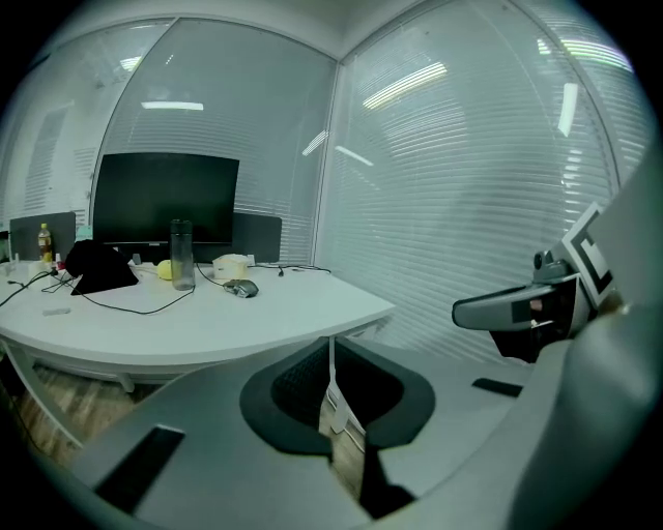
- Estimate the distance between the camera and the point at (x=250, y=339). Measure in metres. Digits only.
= 0.241
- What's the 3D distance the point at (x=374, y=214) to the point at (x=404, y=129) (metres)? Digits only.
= 0.361
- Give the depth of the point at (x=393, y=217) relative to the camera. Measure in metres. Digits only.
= 0.533
